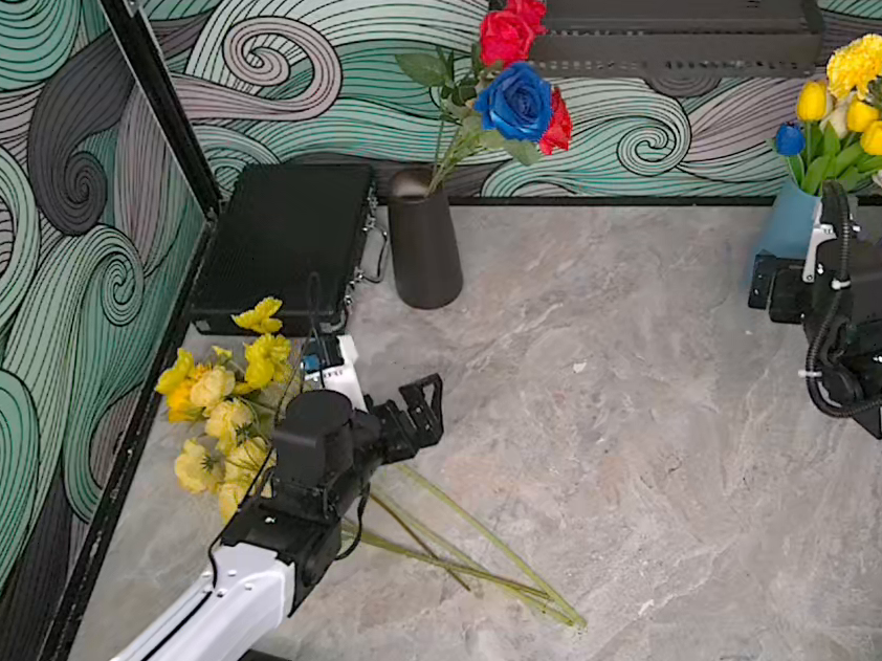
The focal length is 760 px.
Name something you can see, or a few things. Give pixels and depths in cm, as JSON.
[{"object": "black cylindrical vase", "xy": [421, 217], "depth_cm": 98.9}, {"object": "yellow ranunculus stem", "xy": [265, 356], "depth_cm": 96.9}, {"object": "yellow tulip bouquet", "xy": [843, 133], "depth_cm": 89.2}, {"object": "black hanging tray", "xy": [684, 36], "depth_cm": 96.3}, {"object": "blue rose", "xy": [517, 104], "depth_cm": 70.5}, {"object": "black ribbed hard case", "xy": [289, 221], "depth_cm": 118.8}]
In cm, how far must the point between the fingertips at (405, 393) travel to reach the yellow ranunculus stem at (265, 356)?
22.5
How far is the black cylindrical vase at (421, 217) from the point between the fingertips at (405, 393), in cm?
24.2
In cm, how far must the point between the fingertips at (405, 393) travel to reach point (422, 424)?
10.0
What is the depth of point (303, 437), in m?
0.63
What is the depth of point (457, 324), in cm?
109.4
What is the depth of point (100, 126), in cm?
97.5
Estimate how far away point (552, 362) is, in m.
1.04
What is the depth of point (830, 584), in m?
0.85
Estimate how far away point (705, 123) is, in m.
1.18
